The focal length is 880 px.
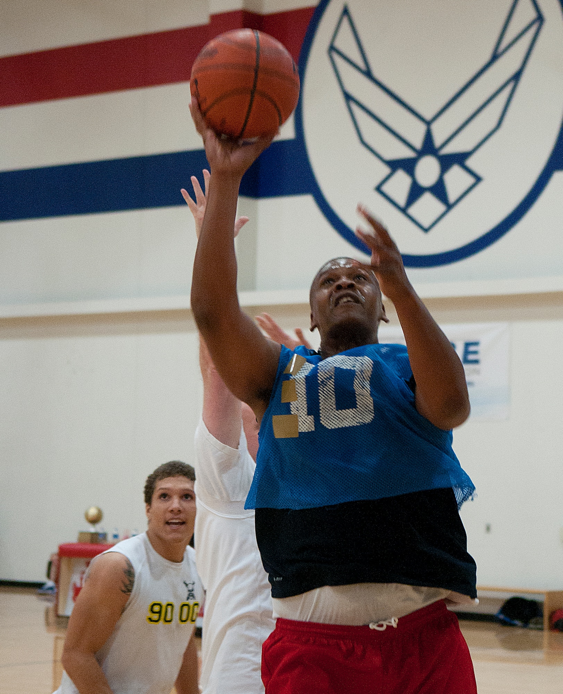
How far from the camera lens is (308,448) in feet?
6.66

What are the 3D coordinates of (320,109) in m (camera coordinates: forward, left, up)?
(11.03, -0.49, 2.97)

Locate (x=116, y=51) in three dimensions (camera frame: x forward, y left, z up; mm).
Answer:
(12352, 2307, 4140)

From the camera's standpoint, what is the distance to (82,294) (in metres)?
12.3

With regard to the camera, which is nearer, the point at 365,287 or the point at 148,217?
the point at 365,287

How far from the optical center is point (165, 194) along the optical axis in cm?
1177

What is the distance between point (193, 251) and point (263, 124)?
30.8 ft

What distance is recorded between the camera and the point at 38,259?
41.5 feet

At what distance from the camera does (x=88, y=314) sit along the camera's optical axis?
39.8 feet

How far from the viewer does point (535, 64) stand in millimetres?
9891

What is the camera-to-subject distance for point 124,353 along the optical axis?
39.3ft

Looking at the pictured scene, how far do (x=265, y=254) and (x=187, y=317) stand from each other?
1.32m

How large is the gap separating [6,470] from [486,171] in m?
7.68

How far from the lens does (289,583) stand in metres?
2.01

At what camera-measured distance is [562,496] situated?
31.0 ft

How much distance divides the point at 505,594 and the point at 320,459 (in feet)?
26.9

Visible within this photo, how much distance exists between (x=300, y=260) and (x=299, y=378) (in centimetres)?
909

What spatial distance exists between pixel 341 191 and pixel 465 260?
5.88ft

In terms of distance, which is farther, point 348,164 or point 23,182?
point 23,182

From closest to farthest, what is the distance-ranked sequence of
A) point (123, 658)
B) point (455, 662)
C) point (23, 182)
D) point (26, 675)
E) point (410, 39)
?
point (455, 662)
point (123, 658)
point (26, 675)
point (410, 39)
point (23, 182)

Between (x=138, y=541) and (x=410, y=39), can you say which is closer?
(x=138, y=541)

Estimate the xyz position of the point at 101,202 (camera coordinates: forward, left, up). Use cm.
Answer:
(1223, 250, 200)

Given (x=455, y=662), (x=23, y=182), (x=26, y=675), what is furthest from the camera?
(x=23, y=182)
